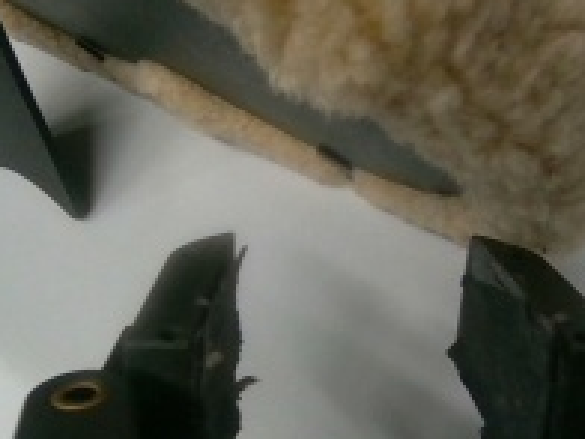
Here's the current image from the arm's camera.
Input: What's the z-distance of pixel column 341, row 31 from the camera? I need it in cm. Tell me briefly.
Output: Pixel column 341, row 31 sits 7 cm from the camera.
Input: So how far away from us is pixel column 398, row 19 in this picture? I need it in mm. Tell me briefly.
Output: The depth of pixel column 398, row 19 is 62 mm.
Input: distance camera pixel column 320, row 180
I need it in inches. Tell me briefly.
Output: The depth of pixel column 320, row 180 is 7 in.
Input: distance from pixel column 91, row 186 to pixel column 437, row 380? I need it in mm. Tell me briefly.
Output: Pixel column 91, row 186 and pixel column 437, row 380 sit about 115 mm from each other.
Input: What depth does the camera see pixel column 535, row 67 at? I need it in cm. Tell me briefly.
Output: Pixel column 535, row 67 has a depth from the camera of 8 cm.
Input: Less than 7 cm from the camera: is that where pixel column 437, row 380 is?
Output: No.
